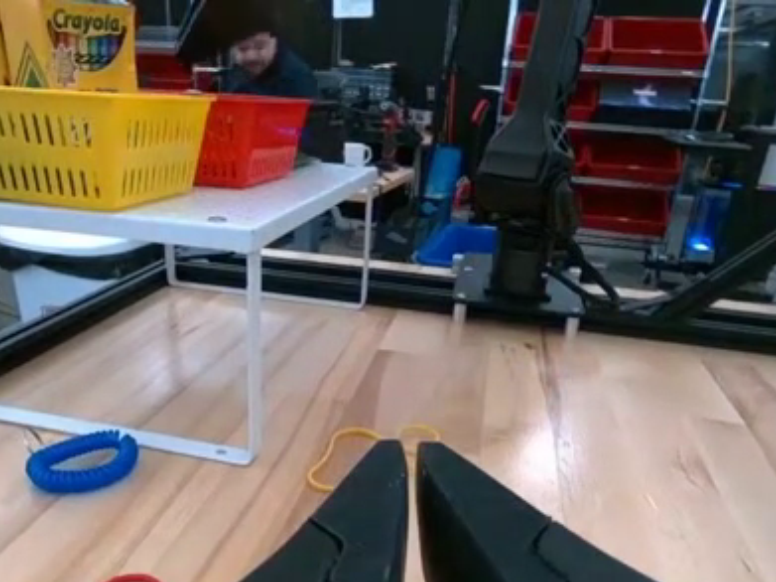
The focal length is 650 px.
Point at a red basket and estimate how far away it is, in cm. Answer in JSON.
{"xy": [651, 40], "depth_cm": 353.4}
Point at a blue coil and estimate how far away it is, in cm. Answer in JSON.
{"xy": [56, 479], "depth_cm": 33.3}
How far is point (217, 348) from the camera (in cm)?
53.2
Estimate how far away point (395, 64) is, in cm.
366.7
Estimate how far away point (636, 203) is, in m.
3.634
